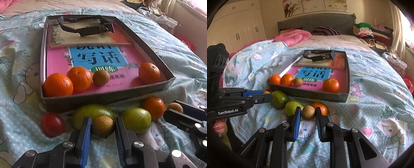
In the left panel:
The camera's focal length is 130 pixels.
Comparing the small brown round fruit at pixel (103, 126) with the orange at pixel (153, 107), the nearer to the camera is the small brown round fruit.
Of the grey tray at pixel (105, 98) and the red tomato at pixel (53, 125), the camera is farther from the grey tray.
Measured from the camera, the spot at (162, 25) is 126.2 centimetres away.
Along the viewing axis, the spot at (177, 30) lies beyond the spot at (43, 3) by 92.5 centimetres.
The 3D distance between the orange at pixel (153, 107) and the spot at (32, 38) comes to 30.4 centimetres.
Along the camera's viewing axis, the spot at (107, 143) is 15.1 centimetres out.
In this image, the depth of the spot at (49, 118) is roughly 13.9 centimetres.
